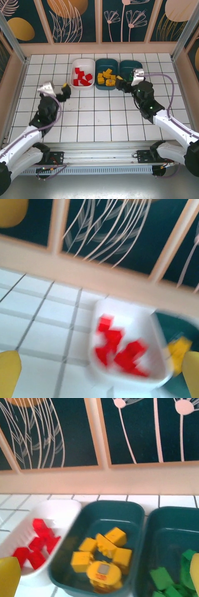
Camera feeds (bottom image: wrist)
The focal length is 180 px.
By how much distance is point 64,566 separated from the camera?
38.8cm

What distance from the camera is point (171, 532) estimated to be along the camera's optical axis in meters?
0.415

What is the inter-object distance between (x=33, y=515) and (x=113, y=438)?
32.1cm

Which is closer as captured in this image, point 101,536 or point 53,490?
point 101,536

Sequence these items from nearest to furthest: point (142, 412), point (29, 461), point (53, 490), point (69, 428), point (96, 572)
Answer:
point (96, 572) → point (142, 412) → point (69, 428) → point (29, 461) → point (53, 490)

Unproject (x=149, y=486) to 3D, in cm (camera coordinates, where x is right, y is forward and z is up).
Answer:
(15.6, 54.4, 3.4)

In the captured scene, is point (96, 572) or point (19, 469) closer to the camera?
point (96, 572)

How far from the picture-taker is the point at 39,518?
49.1 centimetres

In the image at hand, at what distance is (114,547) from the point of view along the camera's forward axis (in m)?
0.380

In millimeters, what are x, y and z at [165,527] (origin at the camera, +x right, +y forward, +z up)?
(160, 423, -74)

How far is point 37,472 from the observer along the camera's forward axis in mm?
636

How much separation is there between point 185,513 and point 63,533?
0.319 metres

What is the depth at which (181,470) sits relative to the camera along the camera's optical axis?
48.5 cm

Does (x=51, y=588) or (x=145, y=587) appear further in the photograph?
(x=51, y=588)

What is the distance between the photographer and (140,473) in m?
0.527

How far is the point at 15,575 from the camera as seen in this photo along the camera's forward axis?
8.9cm

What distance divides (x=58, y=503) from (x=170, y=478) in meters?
0.337

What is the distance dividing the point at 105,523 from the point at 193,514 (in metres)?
0.220

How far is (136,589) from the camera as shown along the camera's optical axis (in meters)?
0.280

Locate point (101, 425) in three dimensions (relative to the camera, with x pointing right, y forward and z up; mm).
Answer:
(5, 472, 194)

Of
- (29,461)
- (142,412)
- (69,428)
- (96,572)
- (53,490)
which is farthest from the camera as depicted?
(53,490)

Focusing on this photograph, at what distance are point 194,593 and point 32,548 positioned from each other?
1.196 ft

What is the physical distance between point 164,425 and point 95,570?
370 mm
